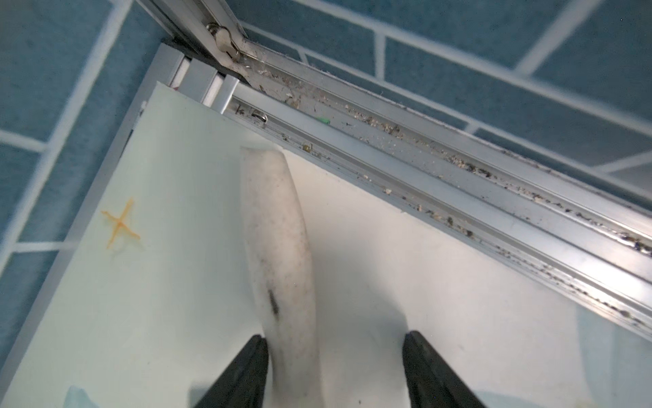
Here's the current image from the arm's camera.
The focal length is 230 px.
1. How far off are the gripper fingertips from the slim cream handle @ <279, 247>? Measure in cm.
4.3 centimeters.
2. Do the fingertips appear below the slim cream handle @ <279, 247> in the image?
Yes.
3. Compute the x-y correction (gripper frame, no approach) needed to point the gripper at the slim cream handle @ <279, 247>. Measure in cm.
Left: 1.9 centimeters, then up: 3.8 centimeters.
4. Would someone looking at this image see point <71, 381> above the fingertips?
No.
